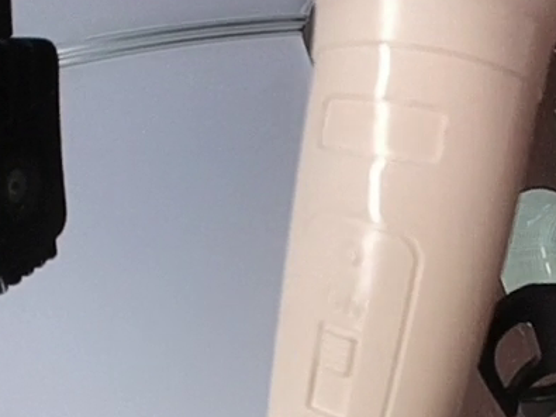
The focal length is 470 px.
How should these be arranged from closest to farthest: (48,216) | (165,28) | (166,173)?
(48,216) < (166,173) < (165,28)

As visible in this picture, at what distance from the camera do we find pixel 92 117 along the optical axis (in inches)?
30.48

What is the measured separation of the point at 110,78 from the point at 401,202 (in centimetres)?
84.8

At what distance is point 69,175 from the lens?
0.74 m

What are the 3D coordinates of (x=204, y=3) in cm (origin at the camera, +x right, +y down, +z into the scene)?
(-13.5, -36.6, 79.2)

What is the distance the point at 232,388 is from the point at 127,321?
7.25 inches

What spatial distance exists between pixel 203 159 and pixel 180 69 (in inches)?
7.44

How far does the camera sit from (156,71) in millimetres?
819

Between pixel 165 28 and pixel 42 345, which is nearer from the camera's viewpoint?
pixel 42 345

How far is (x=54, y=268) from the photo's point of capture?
680 mm

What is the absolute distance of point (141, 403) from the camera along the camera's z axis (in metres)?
0.63

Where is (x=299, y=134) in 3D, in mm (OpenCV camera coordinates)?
(35, -126, 804)

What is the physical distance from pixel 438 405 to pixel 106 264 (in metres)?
0.70

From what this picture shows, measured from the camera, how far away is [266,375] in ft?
2.17

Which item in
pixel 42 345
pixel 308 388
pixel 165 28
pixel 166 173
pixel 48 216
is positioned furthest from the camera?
pixel 165 28

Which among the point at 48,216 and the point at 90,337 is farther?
the point at 90,337

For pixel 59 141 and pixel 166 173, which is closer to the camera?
pixel 59 141

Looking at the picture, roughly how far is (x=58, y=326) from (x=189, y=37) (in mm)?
546

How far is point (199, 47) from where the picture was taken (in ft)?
2.78

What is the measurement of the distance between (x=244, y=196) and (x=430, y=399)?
0.70m

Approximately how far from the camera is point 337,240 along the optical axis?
2.34 inches

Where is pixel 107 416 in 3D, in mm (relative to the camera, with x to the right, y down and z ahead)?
(-255, 293, 614)

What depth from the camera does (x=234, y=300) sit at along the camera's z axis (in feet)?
2.28
